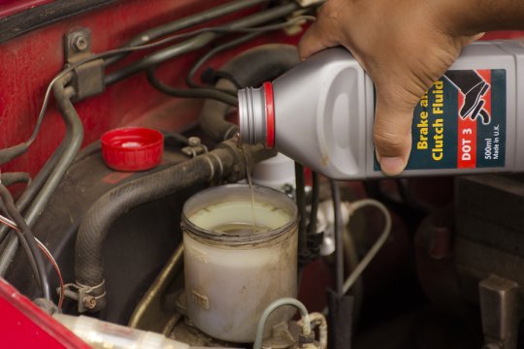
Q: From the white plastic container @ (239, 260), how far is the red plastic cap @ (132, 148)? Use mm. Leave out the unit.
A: 106
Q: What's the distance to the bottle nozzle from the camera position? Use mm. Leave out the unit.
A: 709
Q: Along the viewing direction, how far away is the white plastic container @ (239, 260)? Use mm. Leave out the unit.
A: 726
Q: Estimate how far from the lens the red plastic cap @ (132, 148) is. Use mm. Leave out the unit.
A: 772
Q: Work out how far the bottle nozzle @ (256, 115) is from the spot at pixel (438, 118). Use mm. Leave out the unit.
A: 107
